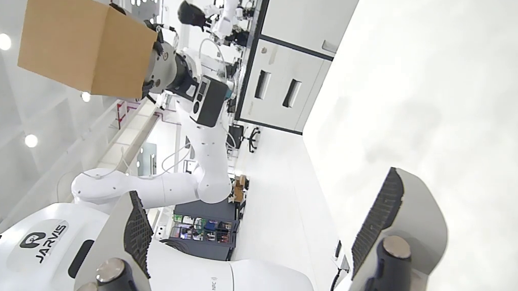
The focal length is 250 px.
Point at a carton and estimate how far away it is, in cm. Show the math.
Location: (80, 46)
Edge pixels: (68, 85), (99, 2)
Size in pixels = √((99 − 68)² + (85 − 2)²) = 89 px
Physical size ≈ 8.2 cm
Depth = focal length × physical size / size in pixels = 250 × 8.2 / 89 = 23.0 cm
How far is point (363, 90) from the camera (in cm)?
51.6
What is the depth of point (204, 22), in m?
2.148
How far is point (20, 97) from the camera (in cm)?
416.6
